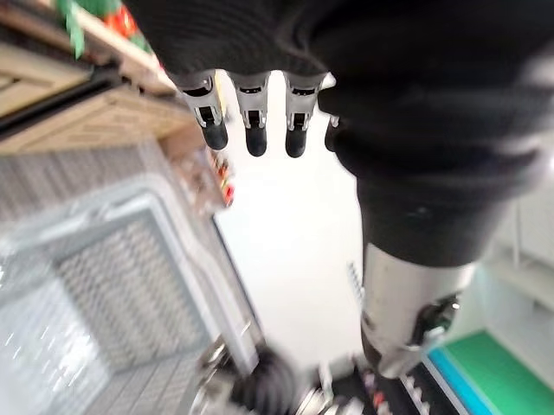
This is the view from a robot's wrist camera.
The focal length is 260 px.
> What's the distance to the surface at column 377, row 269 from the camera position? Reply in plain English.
Seen from the camera, the surface at column 377, row 269 lies at a depth of 9.0 centimeters.
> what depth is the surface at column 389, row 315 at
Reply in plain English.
The camera is separated from the surface at column 389, row 315 by 10.1 centimeters.
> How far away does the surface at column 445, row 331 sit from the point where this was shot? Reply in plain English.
The z-distance from the camera to the surface at column 445, row 331 is 10.0 centimeters.
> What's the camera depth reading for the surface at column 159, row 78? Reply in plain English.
From the viewpoint of this photo, the surface at column 159, row 78 is 44.9 centimeters away.
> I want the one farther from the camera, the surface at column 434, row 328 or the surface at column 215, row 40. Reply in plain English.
Of the surface at column 434, row 328 and the surface at column 215, row 40, the camera is farther from the surface at column 434, row 328.
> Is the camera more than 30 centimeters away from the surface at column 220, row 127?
no
